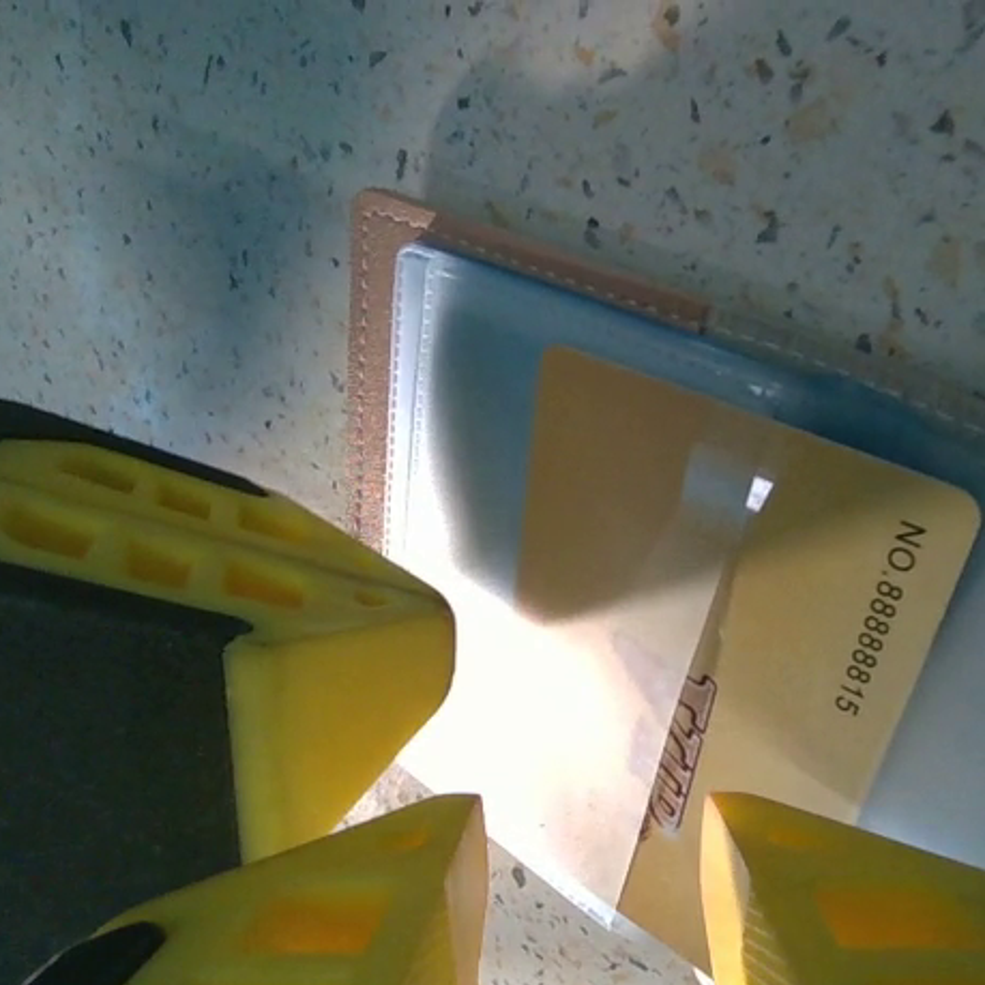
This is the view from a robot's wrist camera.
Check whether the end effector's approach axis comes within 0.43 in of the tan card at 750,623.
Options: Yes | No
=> No
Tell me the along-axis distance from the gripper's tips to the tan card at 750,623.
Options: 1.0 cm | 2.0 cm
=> 2.0 cm
